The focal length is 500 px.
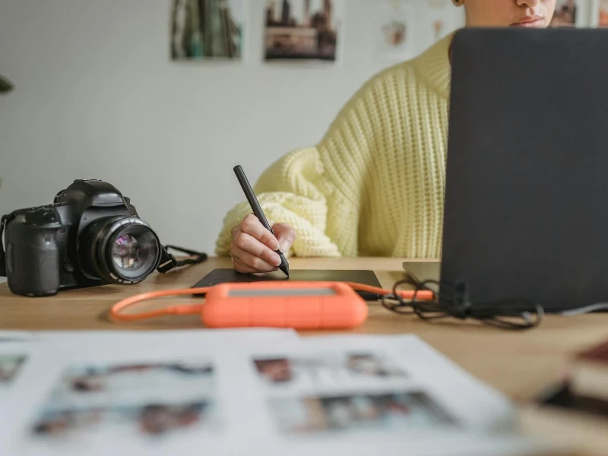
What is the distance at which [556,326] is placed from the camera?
0.41 meters

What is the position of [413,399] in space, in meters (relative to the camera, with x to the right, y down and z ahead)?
(0.06, 0.09, 0.27)

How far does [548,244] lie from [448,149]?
0.12m

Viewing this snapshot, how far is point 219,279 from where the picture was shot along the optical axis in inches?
23.7

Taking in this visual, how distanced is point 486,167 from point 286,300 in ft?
0.66

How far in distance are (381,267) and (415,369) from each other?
421 mm

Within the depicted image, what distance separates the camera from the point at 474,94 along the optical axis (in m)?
0.42

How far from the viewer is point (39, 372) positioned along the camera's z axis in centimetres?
30

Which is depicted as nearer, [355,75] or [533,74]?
[533,74]

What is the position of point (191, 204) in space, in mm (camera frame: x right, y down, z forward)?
(-393, -84, 1759)

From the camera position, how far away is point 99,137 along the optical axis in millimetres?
1729

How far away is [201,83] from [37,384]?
1542 mm

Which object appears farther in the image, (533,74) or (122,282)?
(122,282)

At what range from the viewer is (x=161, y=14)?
65.3 inches

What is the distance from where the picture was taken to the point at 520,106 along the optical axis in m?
0.42

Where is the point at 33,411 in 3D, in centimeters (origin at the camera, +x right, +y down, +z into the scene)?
(-13, 9, 25)

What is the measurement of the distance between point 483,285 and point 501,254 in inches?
1.2

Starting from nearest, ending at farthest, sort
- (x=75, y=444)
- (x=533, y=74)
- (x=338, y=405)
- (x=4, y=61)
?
(x=75, y=444) → (x=338, y=405) → (x=533, y=74) → (x=4, y=61)

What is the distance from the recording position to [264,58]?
66.1 inches

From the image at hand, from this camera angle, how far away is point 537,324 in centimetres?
41

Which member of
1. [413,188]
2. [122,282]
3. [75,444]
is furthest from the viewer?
[413,188]

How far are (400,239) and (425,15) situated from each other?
1008mm

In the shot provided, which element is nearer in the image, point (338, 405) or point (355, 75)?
point (338, 405)
